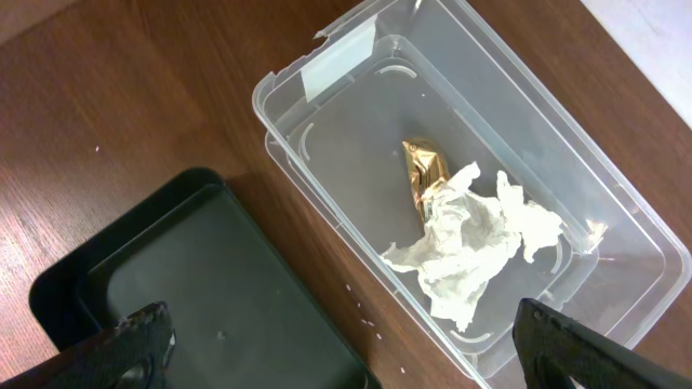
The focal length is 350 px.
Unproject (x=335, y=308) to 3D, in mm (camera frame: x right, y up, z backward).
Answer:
(-11, -110, -340)

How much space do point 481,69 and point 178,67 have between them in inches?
11.81

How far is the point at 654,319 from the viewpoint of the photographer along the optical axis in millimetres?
253

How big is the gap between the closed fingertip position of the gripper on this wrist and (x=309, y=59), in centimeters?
23.6

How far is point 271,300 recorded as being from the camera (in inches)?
13.21

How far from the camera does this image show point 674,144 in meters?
0.385

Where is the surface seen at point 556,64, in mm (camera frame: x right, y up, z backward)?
(234, 146, -388)

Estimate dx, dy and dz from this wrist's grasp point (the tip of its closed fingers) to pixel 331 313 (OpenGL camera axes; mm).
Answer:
(-14, -81, -244)

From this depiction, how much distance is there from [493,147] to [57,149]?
17.26 inches

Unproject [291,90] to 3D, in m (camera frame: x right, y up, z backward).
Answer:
(-0.048, 0.091, -0.304)

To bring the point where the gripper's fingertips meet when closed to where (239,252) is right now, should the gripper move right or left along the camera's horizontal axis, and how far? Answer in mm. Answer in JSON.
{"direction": "left", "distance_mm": 103}

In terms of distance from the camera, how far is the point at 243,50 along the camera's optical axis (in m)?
0.367

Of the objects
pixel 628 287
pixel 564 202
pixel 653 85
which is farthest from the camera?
pixel 653 85

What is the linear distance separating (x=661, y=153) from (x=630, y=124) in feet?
0.149

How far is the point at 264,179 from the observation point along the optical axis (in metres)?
0.352

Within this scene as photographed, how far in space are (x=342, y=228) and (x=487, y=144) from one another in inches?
6.89

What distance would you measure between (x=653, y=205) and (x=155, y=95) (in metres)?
0.539

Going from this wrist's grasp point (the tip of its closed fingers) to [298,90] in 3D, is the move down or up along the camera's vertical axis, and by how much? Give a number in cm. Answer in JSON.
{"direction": "up", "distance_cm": 12.7}

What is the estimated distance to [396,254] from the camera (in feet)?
0.984

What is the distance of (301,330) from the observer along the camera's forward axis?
0.334m

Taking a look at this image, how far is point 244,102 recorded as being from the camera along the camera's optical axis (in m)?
0.360

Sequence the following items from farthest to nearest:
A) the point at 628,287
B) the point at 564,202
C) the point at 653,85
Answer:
the point at 653,85, the point at 564,202, the point at 628,287

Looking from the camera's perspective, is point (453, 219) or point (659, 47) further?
point (659, 47)

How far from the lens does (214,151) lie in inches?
13.86

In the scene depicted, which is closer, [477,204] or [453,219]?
[453,219]

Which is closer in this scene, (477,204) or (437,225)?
(437,225)
